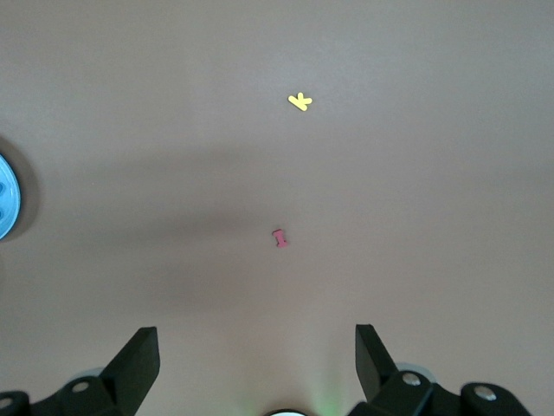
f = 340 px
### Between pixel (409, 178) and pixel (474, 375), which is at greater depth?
pixel (474, 375)

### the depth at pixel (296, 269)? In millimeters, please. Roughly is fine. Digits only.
617

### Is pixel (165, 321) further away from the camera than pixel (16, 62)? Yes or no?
yes

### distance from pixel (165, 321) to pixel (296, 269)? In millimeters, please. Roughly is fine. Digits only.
267

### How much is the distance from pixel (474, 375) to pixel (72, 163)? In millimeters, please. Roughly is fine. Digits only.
884

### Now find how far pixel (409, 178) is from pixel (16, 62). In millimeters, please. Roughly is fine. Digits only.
647

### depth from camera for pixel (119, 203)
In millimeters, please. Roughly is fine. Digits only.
566

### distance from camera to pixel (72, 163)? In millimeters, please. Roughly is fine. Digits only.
544

